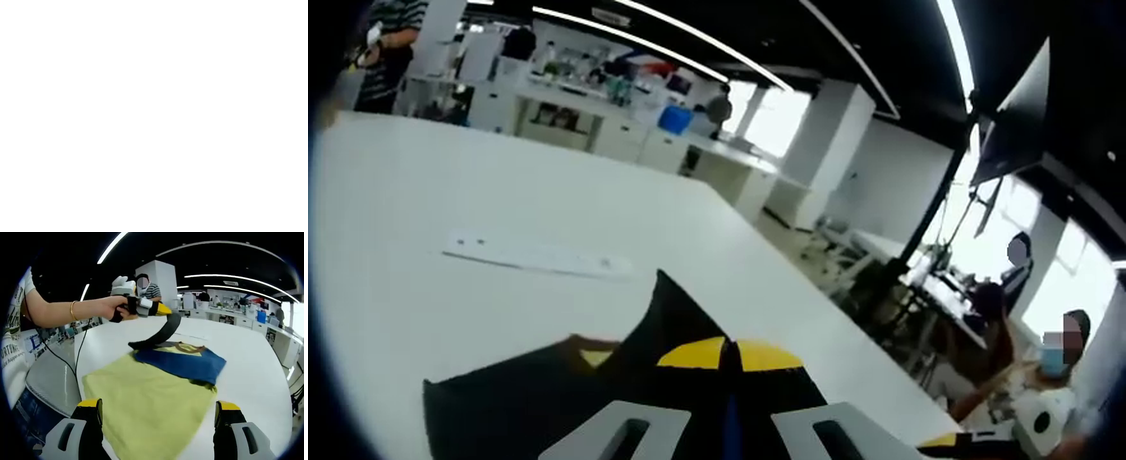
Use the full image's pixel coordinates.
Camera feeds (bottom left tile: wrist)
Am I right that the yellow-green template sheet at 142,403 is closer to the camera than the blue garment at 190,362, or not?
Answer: yes
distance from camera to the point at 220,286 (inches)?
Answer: 160.8 inches
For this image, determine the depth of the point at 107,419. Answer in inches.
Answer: 6.3 inches
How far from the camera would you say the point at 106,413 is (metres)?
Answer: 0.175 metres
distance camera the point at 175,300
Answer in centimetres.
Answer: 250.5 centimetres
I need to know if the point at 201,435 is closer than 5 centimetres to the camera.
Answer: no
